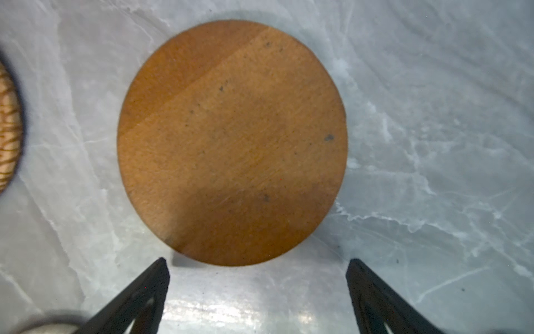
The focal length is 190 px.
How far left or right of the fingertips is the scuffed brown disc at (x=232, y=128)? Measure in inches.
left: 0.5 in
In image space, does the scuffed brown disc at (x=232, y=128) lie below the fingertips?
no
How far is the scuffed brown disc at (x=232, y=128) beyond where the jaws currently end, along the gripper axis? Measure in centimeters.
roughly 2.7 cm
